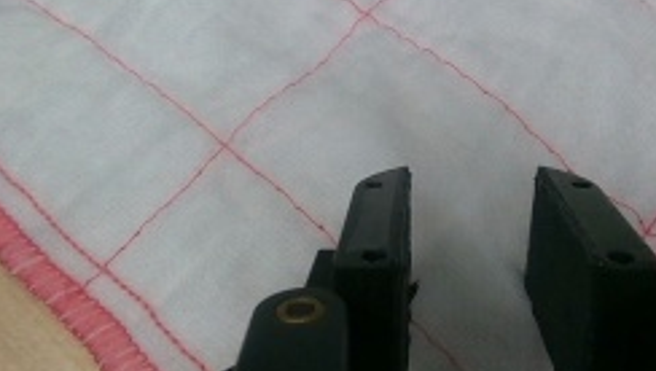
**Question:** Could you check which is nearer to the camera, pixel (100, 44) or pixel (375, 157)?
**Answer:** pixel (375, 157)

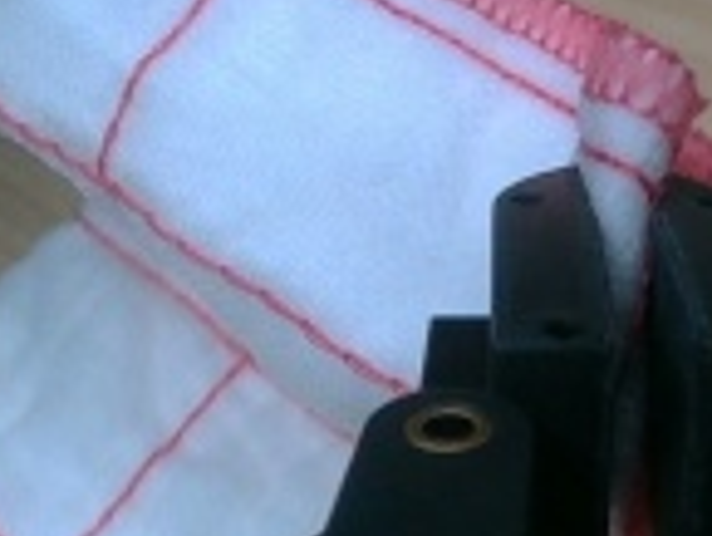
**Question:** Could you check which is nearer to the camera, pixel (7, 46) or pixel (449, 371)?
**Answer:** pixel (449, 371)

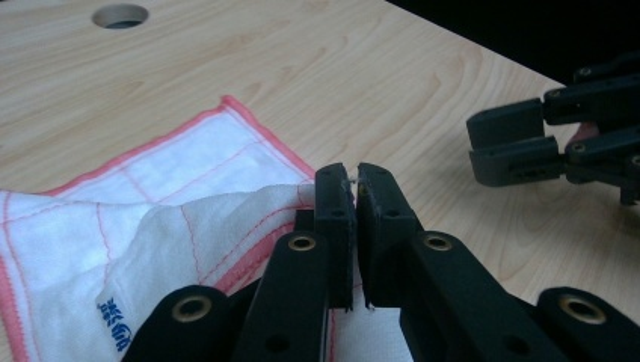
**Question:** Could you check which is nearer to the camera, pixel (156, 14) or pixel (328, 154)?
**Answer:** pixel (328, 154)

